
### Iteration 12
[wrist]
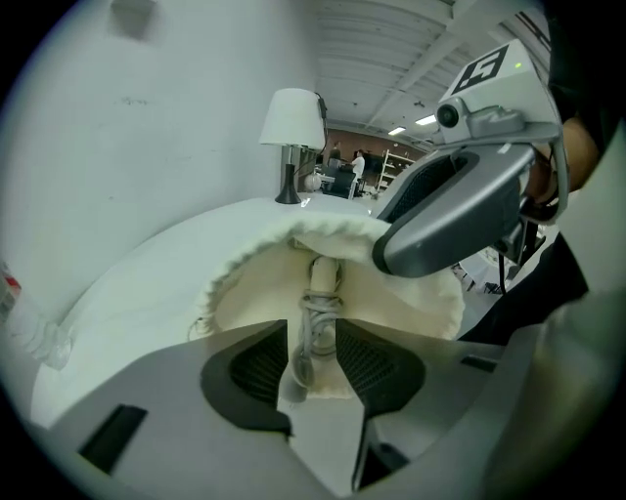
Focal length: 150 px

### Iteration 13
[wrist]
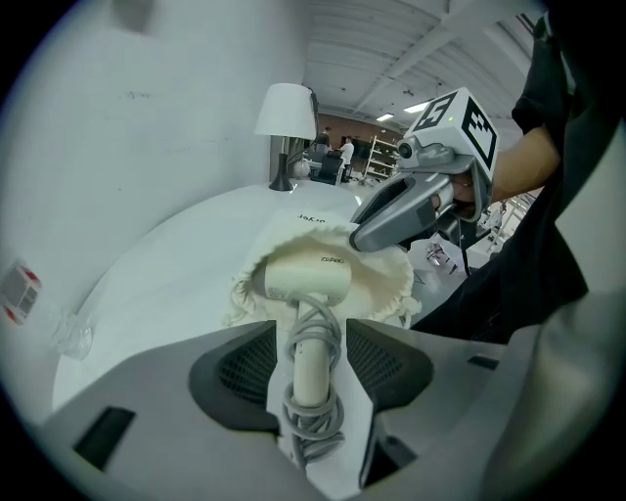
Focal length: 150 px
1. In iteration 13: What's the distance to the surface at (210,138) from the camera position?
361 mm
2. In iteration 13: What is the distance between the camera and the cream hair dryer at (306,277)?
151 mm
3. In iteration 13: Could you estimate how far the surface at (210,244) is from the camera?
258 mm
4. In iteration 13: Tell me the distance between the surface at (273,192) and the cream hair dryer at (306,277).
458 mm
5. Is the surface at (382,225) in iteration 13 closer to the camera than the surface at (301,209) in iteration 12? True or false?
true
